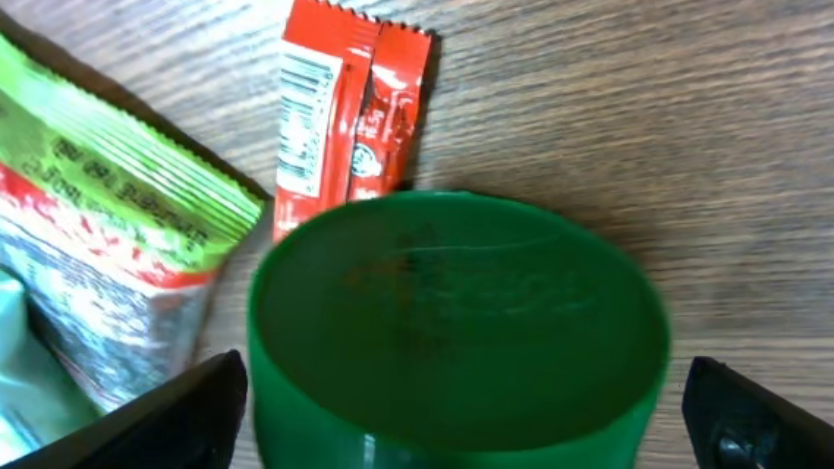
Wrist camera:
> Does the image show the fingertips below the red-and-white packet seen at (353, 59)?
Yes
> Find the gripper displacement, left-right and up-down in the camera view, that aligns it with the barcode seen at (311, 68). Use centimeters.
3.4 cm left and 5.5 cm up
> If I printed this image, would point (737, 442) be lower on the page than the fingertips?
Yes
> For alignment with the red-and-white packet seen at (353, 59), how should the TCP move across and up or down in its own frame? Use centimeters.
2.4 cm left and 5.7 cm up
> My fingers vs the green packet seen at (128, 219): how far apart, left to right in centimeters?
8.9 cm left
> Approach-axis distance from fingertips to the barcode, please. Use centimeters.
About 3.5 cm
